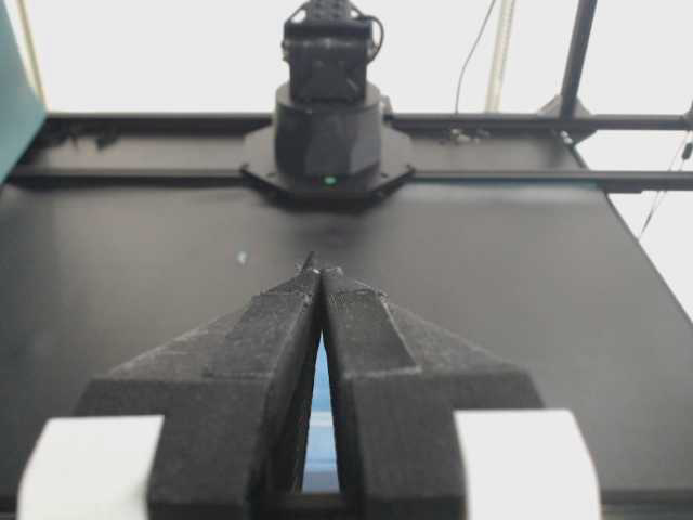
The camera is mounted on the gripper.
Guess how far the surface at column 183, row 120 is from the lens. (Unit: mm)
Roughly 827 mm
